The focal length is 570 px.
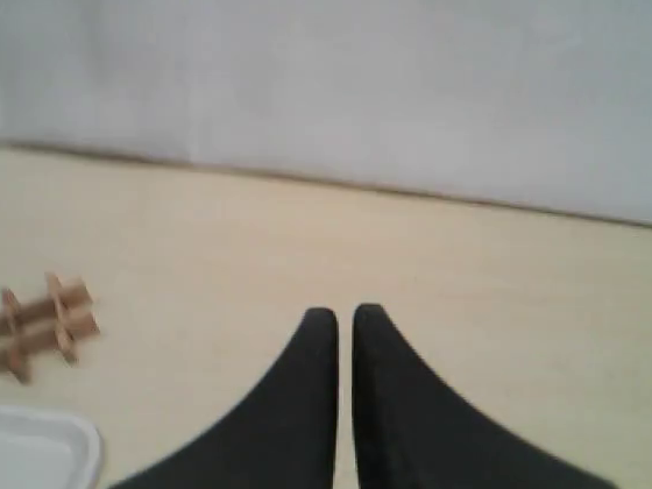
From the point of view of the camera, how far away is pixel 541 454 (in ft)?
0.215

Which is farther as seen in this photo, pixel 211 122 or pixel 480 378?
pixel 211 122

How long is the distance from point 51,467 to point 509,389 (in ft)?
1.034

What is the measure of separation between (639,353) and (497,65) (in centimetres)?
25.4

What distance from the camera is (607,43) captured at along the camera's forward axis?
44.0 cm

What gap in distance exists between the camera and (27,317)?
434 millimetres

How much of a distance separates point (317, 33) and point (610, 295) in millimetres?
330

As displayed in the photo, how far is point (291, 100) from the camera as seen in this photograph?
496 mm

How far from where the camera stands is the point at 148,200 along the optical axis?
0.524 meters

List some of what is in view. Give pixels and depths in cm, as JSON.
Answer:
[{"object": "puzzle", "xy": [36, 325], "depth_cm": 43.1}]

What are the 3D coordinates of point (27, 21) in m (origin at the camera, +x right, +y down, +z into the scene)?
(-0.241, -0.180, 0.458)

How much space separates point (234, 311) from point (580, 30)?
1.123ft

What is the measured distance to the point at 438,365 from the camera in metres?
0.441

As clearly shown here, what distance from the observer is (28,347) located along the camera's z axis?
1.375ft

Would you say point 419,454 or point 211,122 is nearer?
point 419,454

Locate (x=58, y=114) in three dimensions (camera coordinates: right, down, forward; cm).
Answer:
(-24.8, -12.1, 52.9)

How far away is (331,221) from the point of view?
0.526 m

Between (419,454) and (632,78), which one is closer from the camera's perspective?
(419,454)
